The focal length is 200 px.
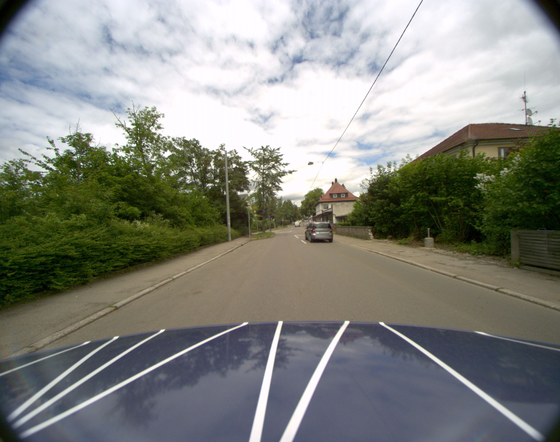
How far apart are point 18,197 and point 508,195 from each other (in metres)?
13.1

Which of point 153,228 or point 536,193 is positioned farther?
point 153,228

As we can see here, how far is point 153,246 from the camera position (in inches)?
303

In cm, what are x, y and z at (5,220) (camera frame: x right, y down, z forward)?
(-737, -7, 526)

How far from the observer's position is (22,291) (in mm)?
4201

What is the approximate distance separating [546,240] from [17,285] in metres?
12.0

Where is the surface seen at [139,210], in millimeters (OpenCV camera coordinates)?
(-7393, -676, 10252)

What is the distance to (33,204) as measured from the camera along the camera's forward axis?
5.86 metres

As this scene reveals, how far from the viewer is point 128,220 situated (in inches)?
442

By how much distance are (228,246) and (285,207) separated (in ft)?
164

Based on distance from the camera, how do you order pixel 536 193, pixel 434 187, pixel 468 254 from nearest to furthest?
pixel 536 193 → pixel 468 254 → pixel 434 187

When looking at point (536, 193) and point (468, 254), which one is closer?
point (536, 193)

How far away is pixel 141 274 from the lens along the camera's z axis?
729cm

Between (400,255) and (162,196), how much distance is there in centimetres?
1508

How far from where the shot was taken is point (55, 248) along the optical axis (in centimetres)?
481

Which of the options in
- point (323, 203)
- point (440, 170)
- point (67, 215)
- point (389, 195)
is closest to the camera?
point (67, 215)

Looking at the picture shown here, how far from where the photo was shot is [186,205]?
15.3m

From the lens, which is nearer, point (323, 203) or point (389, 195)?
point (389, 195)

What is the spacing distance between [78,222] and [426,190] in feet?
50.8

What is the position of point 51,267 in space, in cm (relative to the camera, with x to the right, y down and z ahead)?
(-540, 105, 463)

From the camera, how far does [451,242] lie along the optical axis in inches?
408

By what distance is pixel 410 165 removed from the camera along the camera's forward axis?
12753 millimetres

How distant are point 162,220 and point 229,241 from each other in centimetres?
840
